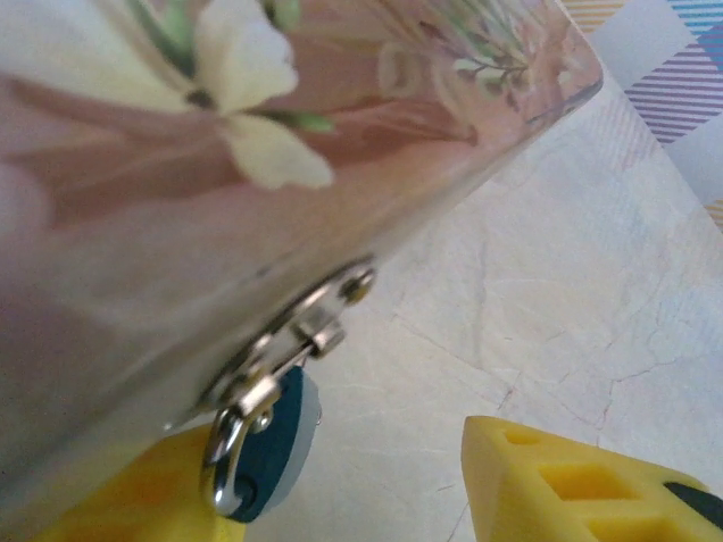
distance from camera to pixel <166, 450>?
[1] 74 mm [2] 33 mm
1
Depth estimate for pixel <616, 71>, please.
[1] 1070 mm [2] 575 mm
2
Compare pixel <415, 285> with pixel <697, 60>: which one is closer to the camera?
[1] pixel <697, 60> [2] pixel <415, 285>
2
